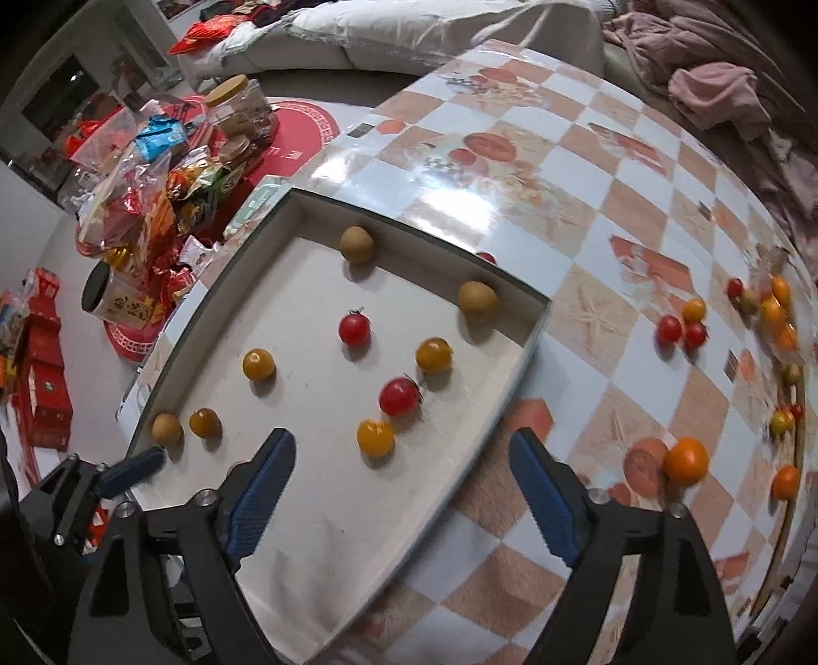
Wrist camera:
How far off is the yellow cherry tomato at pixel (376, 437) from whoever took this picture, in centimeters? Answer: roughly 17.0 centimeters
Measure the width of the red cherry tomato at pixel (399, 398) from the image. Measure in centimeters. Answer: roughly 2.5 centimeters
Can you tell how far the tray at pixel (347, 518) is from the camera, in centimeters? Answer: roughly 17.4 centimeters
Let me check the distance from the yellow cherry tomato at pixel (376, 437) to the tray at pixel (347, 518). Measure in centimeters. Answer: roughly 6.0 centimeters
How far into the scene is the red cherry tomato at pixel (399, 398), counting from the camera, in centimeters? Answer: roughly 17.5 centimeters
